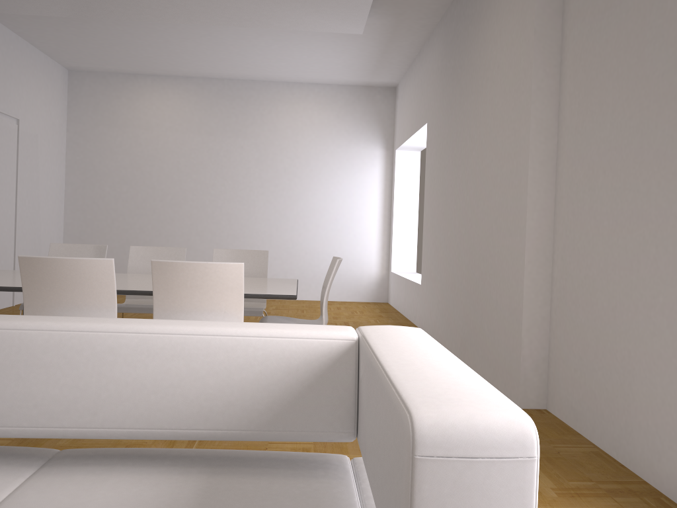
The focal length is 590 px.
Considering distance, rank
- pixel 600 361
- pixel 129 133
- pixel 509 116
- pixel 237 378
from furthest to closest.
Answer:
1. pixel 129 133
2. pixel 509 116
3. pixel 600 361
4. pixel 237 378

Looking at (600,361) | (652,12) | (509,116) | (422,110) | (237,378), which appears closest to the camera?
(237,378)

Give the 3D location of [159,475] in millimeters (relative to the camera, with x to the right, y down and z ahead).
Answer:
(-410, 536, 1345)

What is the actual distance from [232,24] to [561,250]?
4.43 metres

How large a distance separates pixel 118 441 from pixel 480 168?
3.35 metres

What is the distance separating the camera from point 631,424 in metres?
2.85

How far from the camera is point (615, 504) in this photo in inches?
97.0

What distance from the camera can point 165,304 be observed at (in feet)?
10.1

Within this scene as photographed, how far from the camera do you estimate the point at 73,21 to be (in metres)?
6.97

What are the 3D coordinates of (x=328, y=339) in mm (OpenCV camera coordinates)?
(-25, 238, 1425)

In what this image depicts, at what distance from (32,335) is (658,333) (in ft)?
8.31

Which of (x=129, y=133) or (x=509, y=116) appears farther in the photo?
(x=129, y=133)

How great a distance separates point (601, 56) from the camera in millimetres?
3260

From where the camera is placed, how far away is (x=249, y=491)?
128 centimetres

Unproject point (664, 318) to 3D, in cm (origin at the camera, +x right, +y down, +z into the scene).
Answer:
(146, 34, 262)

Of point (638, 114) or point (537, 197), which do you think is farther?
point (537, 197)

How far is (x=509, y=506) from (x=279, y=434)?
70 cm

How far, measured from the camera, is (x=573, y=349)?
3.47 m

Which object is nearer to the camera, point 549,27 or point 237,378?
point 237,378

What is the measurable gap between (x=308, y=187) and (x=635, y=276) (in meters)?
6.95

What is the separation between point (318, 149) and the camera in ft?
31.0

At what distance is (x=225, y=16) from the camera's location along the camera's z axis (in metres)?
6.15

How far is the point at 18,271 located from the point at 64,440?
1940 millimetres
